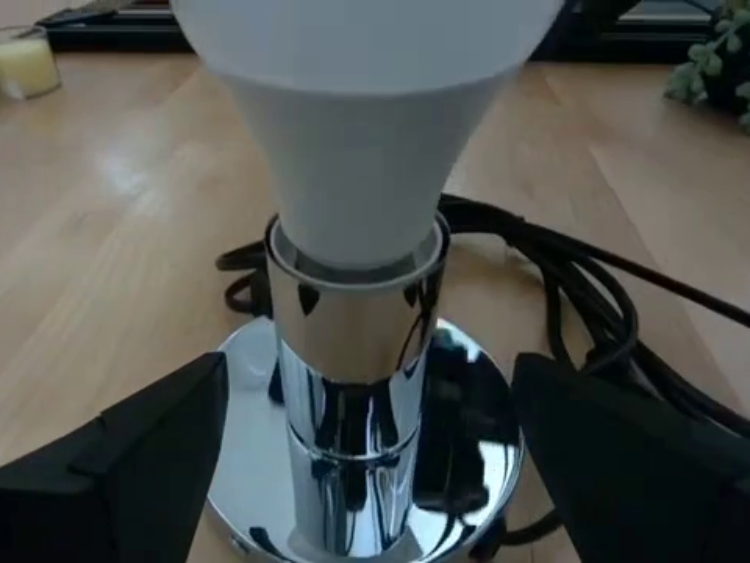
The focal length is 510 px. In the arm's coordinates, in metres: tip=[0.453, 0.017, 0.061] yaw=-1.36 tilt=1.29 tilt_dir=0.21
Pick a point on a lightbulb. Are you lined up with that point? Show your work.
Lightbulb: at (361, 78)
Spot straight below the gripper: (358, 522)
Error right in the picture ≈ -0.006 m
Error up in the picture ≈ -0.018 m (measured parallel to the ground, though from here the point appears above the landing spot)
Picture right, in the arm's axes = (cos(yaw), sin(yaw)) = (cos(-1.36), sin(-1.36)) = (0.209, -0.978)
Picture up, in the arm's axes = (-sin(yaw), cos(yaw)) = (0.978, 0.209)
Move = error right × picture right + error up × picture up = -0.006 × (0.209, -0.978) + (-0.018) × (0.978, 0.209) = (-0.019, 0.002) m
New position = tip + move = (0.453, 0.017) + (-0.019, 0.002) = (0.434, 0.019) m
Length of the move = √((-0.019)² + 0.002²) = 0.019 m
Lined up (within 0.02 m)? 0.019 < 0.02, so yes
